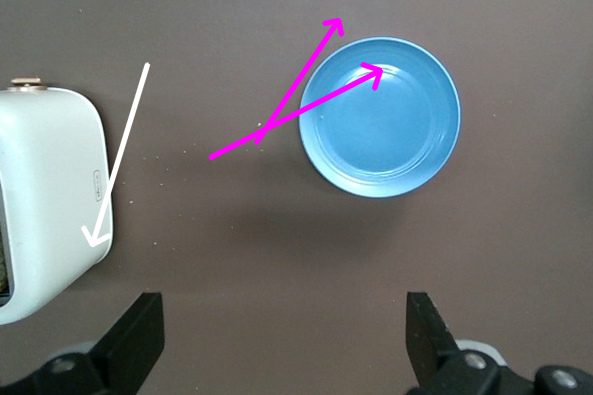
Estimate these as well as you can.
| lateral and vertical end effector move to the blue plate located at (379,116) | Right: 9.5 cm; up: 6.6 cm |
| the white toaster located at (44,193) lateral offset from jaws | Left: 24.9 cm |
